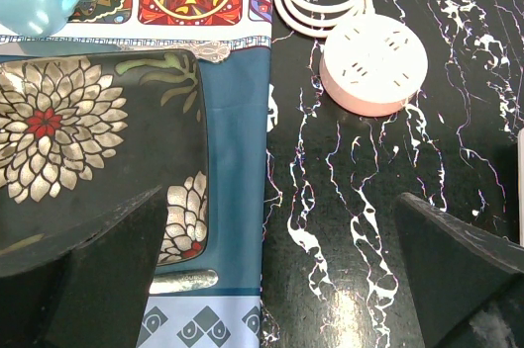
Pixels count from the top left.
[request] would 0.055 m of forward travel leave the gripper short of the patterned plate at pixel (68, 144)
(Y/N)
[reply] Y
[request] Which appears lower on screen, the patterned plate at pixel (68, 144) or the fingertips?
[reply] the fingertips
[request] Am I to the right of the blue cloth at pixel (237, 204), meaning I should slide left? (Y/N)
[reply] Y
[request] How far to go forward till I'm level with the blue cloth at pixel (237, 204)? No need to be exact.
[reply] 0.09 m
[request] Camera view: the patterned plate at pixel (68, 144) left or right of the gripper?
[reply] left
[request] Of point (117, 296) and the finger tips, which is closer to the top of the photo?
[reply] the finger tips
